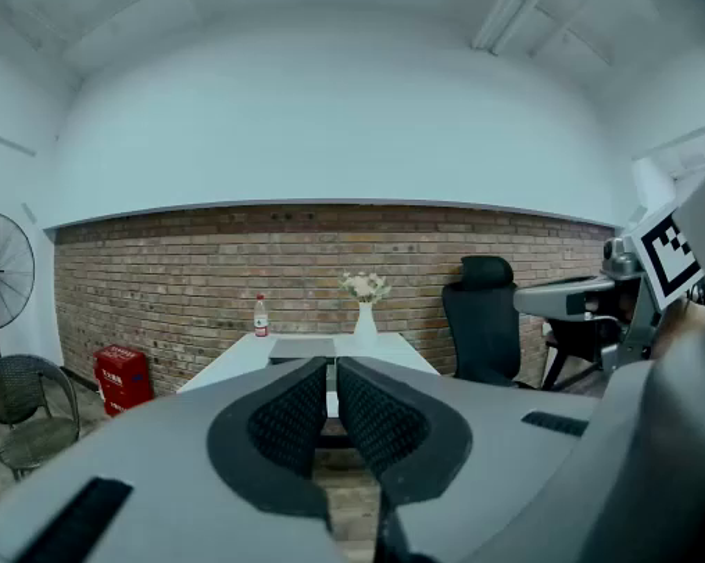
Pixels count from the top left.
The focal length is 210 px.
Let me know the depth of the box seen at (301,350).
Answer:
Its depth is about 74.0 cm.
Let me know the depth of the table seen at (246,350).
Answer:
Its depth is about 77.2 cm.
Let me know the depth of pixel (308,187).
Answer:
Its depth is about 86.3 cm.
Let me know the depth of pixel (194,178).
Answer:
Its depth is about 78.9 cm.
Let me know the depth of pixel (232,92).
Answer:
Its depth is about 76.1 cm.
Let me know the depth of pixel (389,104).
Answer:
Its depth is about 85.9 cm.
